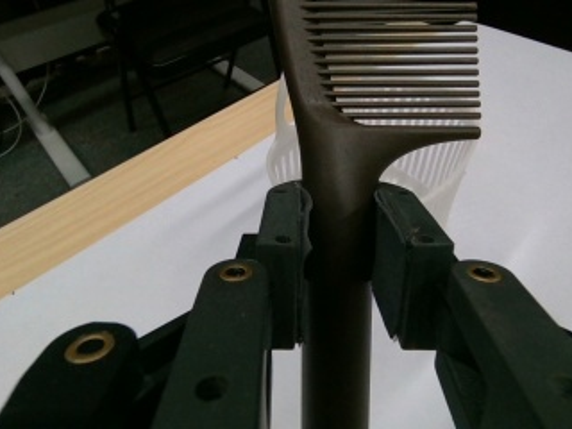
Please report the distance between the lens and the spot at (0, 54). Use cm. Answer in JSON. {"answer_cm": 127.3}
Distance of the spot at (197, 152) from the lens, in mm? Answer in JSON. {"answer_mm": 406}
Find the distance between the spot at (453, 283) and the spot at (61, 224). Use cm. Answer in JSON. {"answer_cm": 36.5}
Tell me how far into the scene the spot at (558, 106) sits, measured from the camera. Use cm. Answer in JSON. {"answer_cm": 37.7}
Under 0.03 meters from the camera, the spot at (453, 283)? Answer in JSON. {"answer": false}
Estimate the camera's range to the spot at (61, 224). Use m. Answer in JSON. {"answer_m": 0.355}
